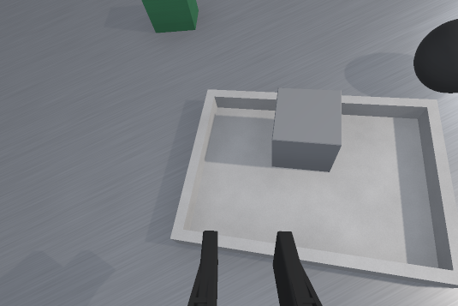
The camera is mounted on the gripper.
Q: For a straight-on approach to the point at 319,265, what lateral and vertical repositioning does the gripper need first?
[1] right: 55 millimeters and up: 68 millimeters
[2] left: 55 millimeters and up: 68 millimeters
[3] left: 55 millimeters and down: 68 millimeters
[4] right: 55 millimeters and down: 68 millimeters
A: 4
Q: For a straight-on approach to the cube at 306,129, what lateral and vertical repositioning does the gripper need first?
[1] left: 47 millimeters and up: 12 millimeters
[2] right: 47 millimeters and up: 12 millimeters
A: 2
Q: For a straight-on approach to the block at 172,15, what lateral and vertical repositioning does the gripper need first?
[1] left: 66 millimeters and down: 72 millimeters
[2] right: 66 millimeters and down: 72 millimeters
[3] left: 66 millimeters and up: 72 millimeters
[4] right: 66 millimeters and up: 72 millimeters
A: 3
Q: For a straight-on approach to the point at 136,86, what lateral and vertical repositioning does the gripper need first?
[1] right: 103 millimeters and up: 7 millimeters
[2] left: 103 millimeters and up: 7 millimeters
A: 2
